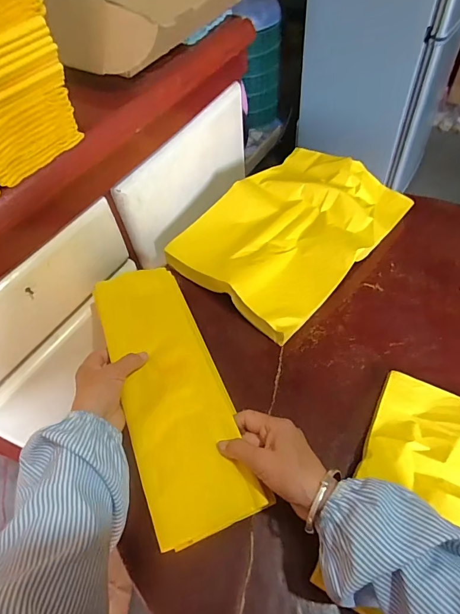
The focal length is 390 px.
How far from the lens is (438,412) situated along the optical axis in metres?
0.47

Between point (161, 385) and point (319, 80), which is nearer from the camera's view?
point (161, 385)

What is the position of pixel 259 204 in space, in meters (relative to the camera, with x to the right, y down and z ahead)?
(0.052, -0.179, 0.687)

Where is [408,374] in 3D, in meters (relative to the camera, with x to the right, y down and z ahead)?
(0.241, 0.091, 0.521)

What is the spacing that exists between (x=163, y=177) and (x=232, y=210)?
128 mm

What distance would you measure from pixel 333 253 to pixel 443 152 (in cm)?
124.7

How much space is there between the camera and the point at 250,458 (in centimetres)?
38.0

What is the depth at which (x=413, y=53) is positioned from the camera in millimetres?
1039

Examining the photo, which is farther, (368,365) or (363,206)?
(363,206)

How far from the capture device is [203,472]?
0.41 meters

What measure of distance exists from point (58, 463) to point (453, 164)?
5.492 ft

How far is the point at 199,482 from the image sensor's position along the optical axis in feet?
1.33

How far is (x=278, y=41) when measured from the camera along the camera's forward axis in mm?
1328

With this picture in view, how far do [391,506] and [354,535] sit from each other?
39 millimetres

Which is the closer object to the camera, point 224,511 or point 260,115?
point 224,511

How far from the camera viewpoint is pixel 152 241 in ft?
2.24

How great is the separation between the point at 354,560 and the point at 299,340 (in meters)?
0.29

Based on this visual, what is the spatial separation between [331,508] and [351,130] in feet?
4.12

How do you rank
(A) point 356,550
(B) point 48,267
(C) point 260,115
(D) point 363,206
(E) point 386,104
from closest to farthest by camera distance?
(A) point 356,550 → (B) point 48,267 → (D) point 363,206 → (E) point 386,104 → (C) point 260,115

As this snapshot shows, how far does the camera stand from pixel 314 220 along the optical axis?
65.1 cm

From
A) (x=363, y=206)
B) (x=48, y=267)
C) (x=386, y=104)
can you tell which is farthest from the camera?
(x=386, y=104)

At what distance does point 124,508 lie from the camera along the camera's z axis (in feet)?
1.23

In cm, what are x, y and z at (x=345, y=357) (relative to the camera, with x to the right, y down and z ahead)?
(16.1, 7.0, 53.8)
